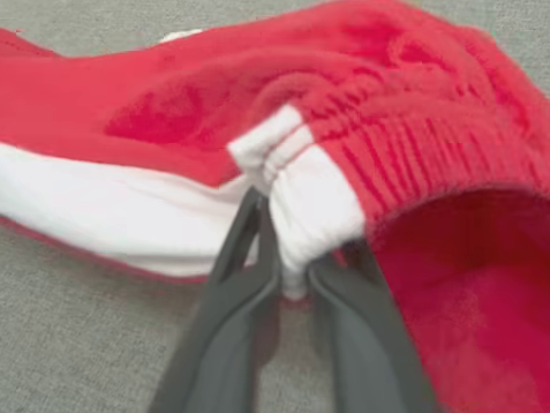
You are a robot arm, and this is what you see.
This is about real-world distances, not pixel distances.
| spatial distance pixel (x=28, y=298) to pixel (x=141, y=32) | 172 mm. |
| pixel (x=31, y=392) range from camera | 228 mm. |
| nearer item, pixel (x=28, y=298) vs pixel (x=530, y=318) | Pixel (x=530, y=318). |
